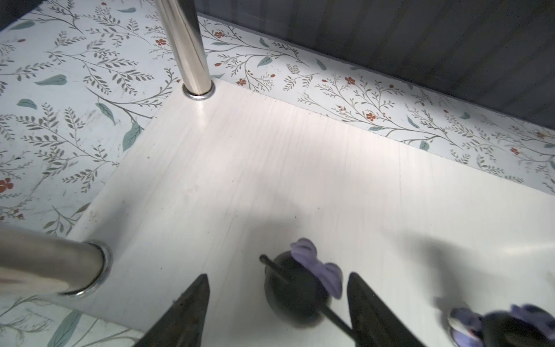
[request] I'd like the distance from the camera to point <471, 93>. Give it in cm. Just the number.
[reply] 38.5
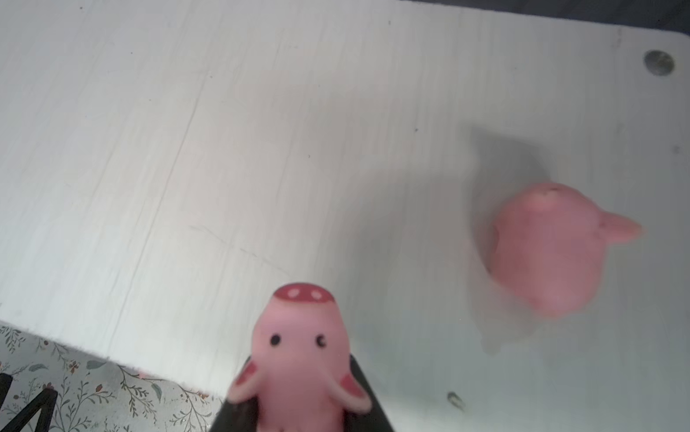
[request] I'd like the distance from the camera to point <390, 154>. Give it in cm. Just the number.
[reply] 14.2
